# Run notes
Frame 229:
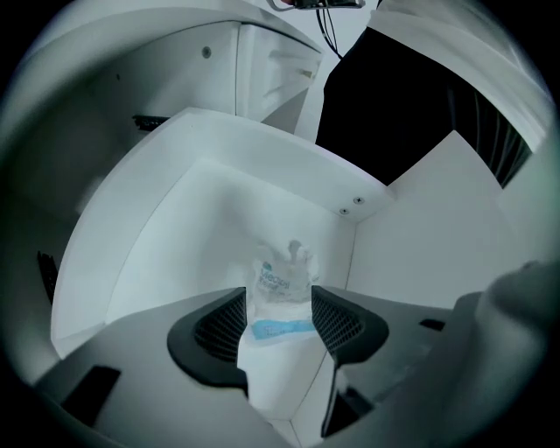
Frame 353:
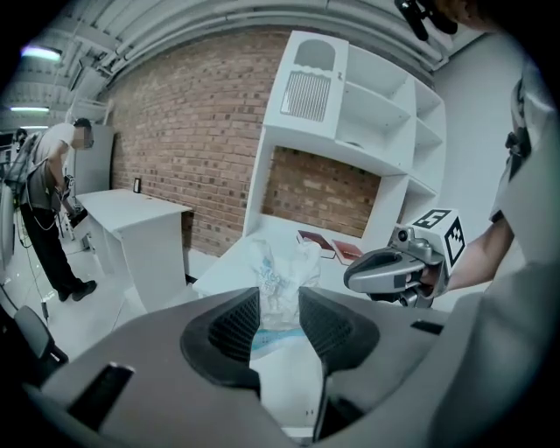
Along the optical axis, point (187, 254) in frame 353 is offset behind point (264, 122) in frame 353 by 59.9 cm.
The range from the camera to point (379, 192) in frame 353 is 69.7 cm.
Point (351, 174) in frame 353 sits 77.9 cm from the camera.
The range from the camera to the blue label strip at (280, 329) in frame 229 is 12.5 cm.
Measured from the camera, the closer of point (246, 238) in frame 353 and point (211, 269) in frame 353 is point (211, 269) in frame 353.
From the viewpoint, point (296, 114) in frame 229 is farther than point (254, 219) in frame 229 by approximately 56.6 cm.
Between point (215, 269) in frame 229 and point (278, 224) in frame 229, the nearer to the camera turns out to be point (215, 269) in frame 229.
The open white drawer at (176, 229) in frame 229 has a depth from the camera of 14.2 cm.
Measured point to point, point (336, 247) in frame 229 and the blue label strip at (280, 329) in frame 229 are 12.8 cm apart.
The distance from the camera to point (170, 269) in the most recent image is 81.6 cm.
